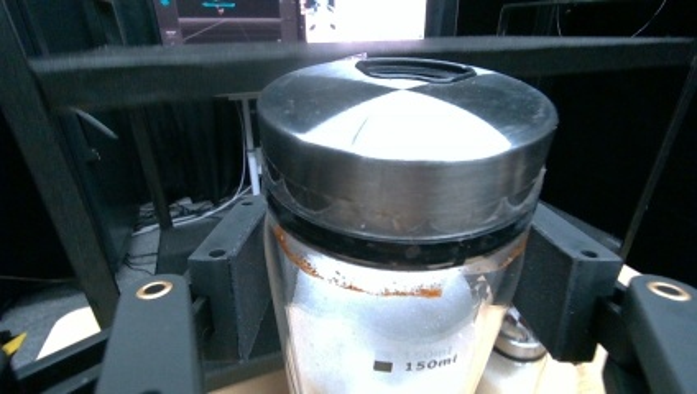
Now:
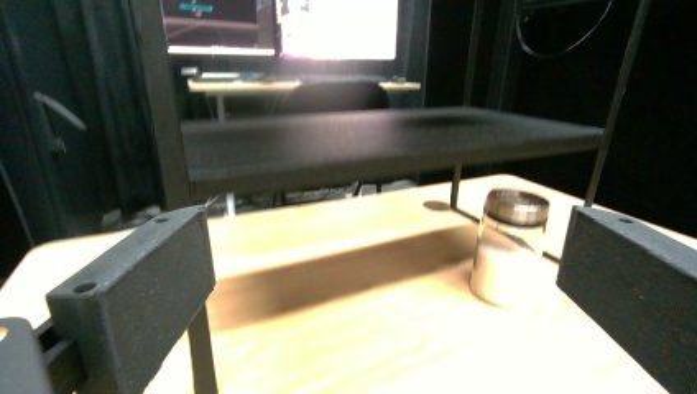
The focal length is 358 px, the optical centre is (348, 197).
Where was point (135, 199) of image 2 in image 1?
[168, 191]
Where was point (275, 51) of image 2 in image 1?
[299, 42]
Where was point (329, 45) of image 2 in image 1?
[354, 36]
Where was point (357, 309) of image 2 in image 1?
out of view
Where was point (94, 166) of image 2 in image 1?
[129, 162]
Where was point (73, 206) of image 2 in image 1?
[110, 206]
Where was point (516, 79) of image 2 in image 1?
[553, 79]
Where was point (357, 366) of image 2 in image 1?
out of view
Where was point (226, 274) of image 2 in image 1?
out of view
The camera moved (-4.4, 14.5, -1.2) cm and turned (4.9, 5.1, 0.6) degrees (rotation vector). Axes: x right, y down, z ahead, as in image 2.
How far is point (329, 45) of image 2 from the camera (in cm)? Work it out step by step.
In image 1: (354, 36)
Lens distortion: small
With the camera's turn undone = (354, 36) rotated by (-4.9, -5.1, -0.6) degrees = (321, 71)
Shift in y = 71 - 45 = 26 px
Pixels from centre = 71 - 197 = -126 px
Depth = (focal length * move down - pixels from centre * move ahead) / shift = (358 * 14.5 - (-126) * (-1.2)) / 26 = (5191 - 151.2) / 26 = 5039.8 / 26 = 193.8 cm
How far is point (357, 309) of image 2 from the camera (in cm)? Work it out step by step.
In image 1: out of view, so can't triangulate
Estimated depth ≈ 23.7 cm
